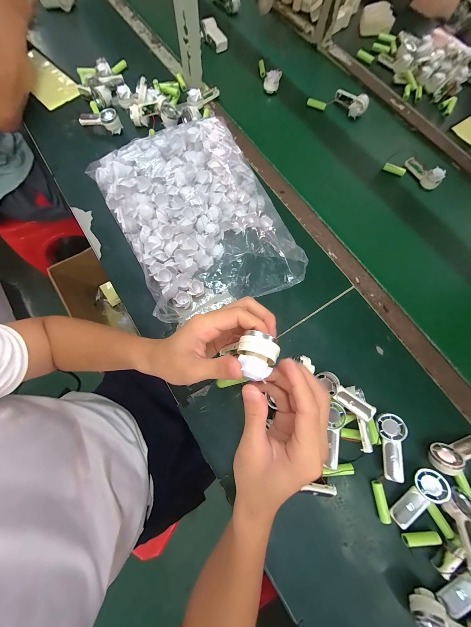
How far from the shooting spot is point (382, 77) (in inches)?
24.65

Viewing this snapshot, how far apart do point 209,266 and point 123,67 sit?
636 millimetres

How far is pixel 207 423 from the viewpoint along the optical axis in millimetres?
365

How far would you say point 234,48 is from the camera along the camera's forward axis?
25.83 inches

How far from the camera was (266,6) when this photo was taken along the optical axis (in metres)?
0.618

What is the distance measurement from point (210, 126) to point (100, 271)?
696 mm

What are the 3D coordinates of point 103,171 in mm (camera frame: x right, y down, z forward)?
(-256, -276, 431)

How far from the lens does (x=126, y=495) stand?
1.148 feet

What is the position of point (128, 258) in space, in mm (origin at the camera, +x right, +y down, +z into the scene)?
(-209, -108, 432)

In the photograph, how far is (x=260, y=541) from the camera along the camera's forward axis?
0.214 m

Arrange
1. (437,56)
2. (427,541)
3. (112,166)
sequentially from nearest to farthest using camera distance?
(427,541) < (112,166) < (437,56)

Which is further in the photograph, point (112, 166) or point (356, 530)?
point (112, 166)

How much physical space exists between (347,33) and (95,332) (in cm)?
109.8

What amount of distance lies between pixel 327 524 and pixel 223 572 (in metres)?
0.187

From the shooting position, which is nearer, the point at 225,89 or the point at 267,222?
the point at 267,222

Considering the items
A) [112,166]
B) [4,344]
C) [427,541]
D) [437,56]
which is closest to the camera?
[4,344]

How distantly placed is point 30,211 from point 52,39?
50.0 cm

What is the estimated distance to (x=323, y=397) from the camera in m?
0.196

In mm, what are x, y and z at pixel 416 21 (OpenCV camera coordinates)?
(625, -1012, 768)

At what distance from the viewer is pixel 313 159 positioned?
664 mm

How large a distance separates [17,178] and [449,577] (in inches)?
48.72

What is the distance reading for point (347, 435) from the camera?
0.357 m

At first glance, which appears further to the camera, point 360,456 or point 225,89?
point 225,89
